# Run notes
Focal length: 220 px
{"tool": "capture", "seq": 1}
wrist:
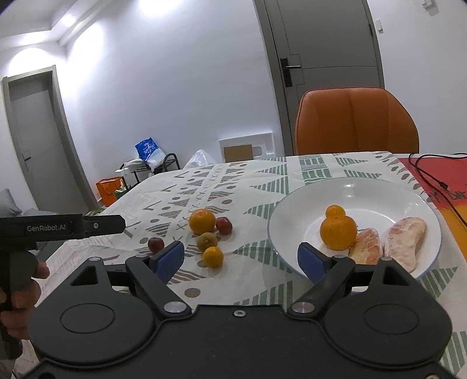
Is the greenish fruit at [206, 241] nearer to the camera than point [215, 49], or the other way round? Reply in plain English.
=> Comparing point [215, 49] and the greenish fruit at [206, 241], the smaller distance from the camera belongs to the greenish fruit at [206, 241].
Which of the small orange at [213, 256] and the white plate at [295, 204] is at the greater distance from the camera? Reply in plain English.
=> In terms of distance to the camera, between the small orange at [213, 256] and the white plate at [295, 204] the larger belongs to the white plate.
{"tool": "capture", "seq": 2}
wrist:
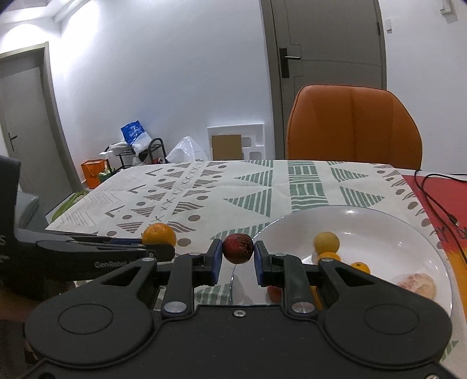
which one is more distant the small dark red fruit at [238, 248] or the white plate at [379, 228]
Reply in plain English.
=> Checking the small dark red fruit at [238, 248] against the white plate at [379, 228], the farther from the camera turns out to be the white plate.
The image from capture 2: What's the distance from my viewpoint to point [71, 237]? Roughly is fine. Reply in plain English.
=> From the look of it, point [71, 237] is 17 cm from the camera.
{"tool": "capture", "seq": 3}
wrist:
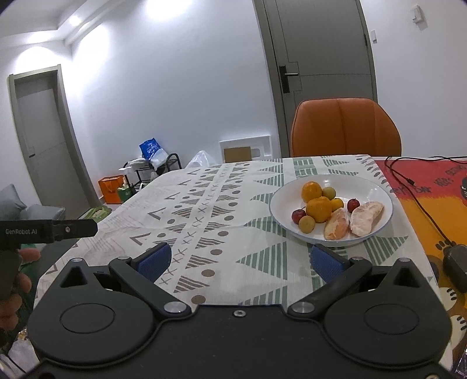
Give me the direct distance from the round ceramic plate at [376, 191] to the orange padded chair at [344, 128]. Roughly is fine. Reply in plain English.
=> The straight-line distance between the round ceramic plate at [376, 191] and the orange padded chair at [344, 128] is 59 cm.
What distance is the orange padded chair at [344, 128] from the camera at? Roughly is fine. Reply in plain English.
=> The camera sees the orange padded chair at [344, 128] at a depth of 82 cm.
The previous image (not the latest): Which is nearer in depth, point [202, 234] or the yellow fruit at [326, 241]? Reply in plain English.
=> Between point [202, 234] and the yellow fruit at [326, 241], the lens is nearest to the yellow fruit at [326, 241].
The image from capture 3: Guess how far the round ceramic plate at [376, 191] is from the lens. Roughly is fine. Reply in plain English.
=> The distance from the camera to the round ceramic plate at [376, 191] comes out to 34 cm.
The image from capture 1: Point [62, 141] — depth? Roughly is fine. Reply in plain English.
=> The estimated depth of point [62, 141] from the camera is 201 cm.
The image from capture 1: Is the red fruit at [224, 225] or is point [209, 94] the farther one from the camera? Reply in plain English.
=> Between point [209, 94] and the red fruit at [224, 225], the one that lies farther from the camera is point [209, 94].
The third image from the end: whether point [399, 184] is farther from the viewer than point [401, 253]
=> Yep.
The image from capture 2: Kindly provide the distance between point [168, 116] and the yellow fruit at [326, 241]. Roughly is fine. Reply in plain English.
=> As the crow flies, point [168, 116] to the yellow fruit at [326, 241] is 186 cm.
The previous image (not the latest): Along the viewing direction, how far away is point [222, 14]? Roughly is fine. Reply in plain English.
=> The camera sees point [222, 14] at a depth of 123 cm.
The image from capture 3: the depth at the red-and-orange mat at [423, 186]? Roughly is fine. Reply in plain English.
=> The red-and-orange mat at [423, 186] is at a depth of 37 cm.
